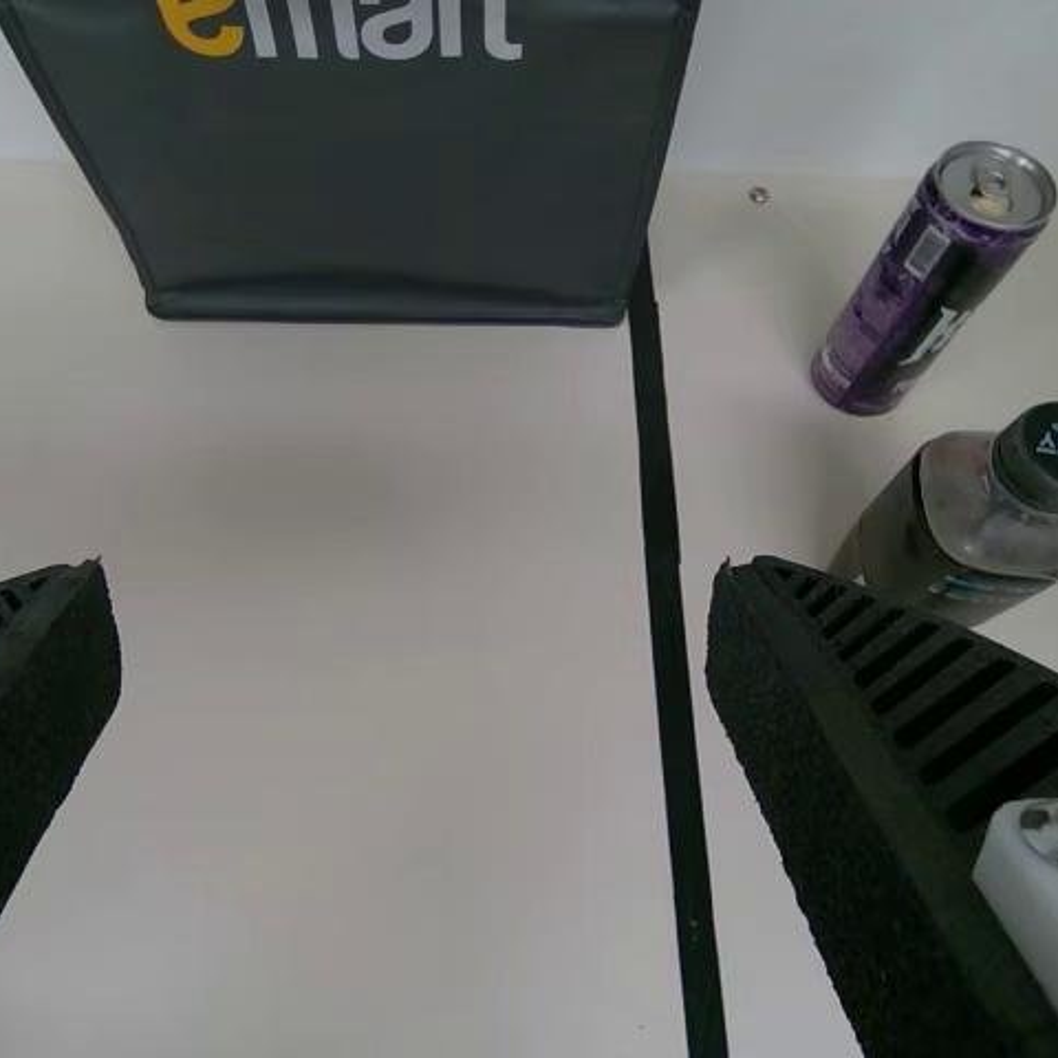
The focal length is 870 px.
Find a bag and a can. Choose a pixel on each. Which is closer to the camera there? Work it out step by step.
Bag: at (294, 159), depth ≈ 42.4 cm
Can: at (981, 208), depth ≈ 38.5 cm
Compare the depths: 38.5 < 42.4
Closer to the camera: can
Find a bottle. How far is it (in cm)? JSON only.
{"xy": [975, 527], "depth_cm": 34.1}
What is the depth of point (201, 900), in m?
0.394
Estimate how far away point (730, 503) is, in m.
0.486
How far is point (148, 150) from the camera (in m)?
0.422
